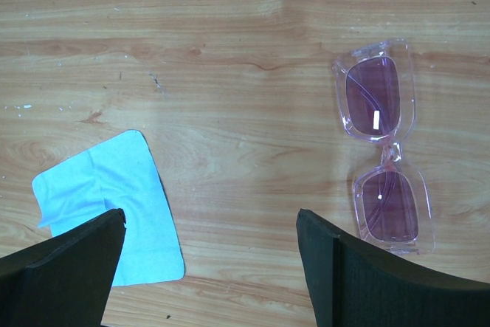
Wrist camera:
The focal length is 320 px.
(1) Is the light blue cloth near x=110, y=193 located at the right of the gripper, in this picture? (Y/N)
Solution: N
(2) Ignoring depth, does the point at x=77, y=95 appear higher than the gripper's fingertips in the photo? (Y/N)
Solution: Y
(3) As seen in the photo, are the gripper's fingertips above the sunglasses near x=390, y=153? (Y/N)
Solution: N
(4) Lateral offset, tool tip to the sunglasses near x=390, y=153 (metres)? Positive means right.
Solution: +0.129
